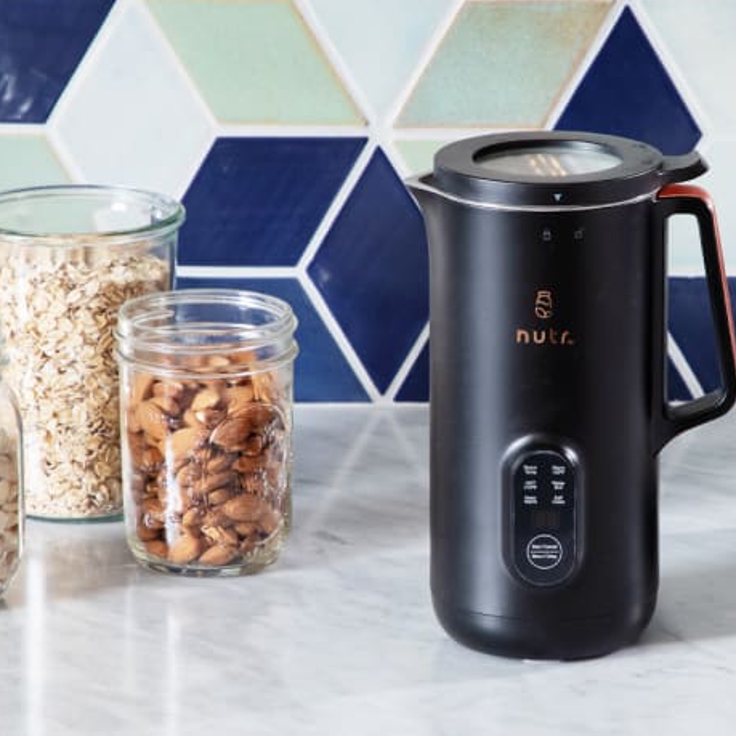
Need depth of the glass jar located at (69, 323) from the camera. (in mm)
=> I'd say 1468 mm.
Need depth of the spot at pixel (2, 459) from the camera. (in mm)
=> I'd say 1373 mm.
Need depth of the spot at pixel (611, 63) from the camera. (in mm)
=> I'd say 1626 mm.
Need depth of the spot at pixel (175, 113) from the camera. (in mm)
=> I'd say 1626 mm.
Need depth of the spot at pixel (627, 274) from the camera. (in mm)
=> I'd say 1287 mm.
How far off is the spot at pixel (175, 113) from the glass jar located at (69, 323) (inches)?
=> Just about 7.9 in.
